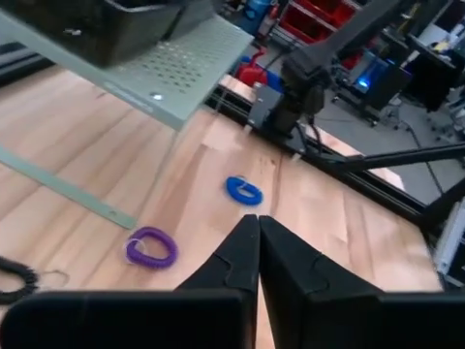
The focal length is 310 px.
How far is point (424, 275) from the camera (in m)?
0.527
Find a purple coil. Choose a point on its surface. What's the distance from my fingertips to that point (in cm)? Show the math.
Where the fingertips would meet: at (259, 232), depth ≈ 11.0 cm
Purple coil: at (140, 258), depth ≈ 30.9 cm
Ahead = object depth − fingertip depth = 30.9 − 11.0 = 19.9 cm
Right of the fingertips ≈ -9.8 cm
Down from the fingertips ≈ 6.1 cm
Total distance = √(ahead² + right² + down²) = √(19.9² + (-9.8)² + 6.1²) = 23.0 cm
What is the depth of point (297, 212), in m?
0.486
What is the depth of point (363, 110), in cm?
355.7
